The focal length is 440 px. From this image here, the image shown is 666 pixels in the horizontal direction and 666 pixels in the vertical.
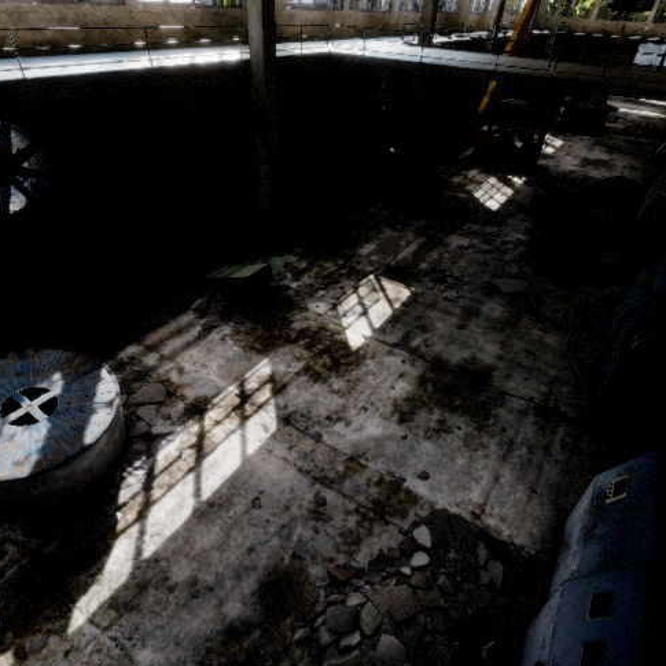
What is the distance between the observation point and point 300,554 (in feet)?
17.3

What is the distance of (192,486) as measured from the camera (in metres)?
5.96

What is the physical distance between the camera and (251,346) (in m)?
8.44

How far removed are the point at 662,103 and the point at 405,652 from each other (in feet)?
149

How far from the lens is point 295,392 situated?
7498 mm

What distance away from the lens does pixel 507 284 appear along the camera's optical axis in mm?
10740

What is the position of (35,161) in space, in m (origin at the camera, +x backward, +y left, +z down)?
(-10.78, 7.19, -4.13)

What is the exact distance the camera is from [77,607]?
4.73 metres

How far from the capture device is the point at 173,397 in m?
7.29

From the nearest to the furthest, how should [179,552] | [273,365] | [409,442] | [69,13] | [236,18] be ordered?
[179,552], [409,442], [273,365], [69,13], [236,18]

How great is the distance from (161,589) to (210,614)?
0.65 m

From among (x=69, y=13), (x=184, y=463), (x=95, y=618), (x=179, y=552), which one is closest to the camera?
(x=95, y=618)

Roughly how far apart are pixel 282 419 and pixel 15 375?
3694 millimetres

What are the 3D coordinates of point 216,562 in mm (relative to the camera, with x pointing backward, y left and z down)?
(-5169, 1378, 2725)

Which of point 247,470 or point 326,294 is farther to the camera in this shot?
point 326,294

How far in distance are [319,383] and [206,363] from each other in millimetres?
2107

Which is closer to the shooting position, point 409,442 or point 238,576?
point 238,576

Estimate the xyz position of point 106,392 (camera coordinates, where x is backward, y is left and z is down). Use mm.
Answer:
(-5999, 3077, 815)

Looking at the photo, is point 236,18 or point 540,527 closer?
point 540,527

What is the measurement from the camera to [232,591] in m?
4.92

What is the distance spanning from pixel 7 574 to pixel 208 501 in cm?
225

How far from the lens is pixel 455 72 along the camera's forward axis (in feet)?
39.9

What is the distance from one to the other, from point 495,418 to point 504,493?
4.72 ft
